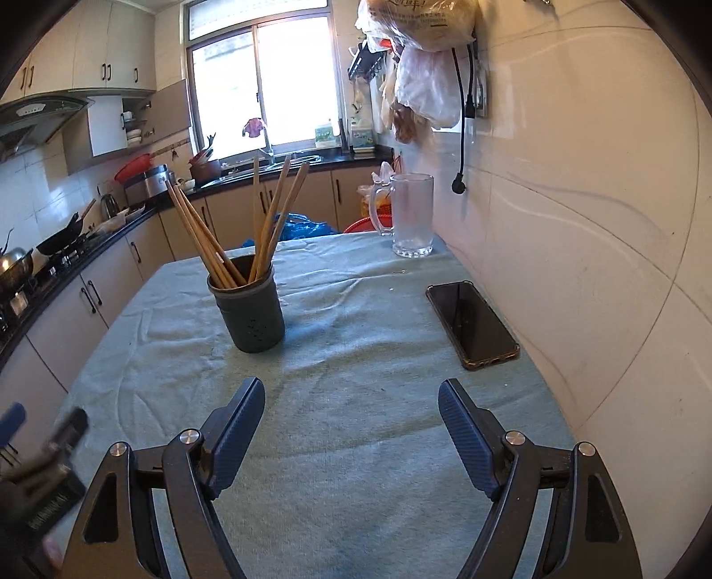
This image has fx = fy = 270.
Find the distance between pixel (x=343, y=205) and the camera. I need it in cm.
About 144.9 centimetres
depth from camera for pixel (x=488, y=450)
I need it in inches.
About 2.7 inches
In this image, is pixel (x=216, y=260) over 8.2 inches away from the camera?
Yes
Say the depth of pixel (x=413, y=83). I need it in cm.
About 50.4 centimetres
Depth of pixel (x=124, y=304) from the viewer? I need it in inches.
About 39.8 inches
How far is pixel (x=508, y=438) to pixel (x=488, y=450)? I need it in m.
About 0.009 metres
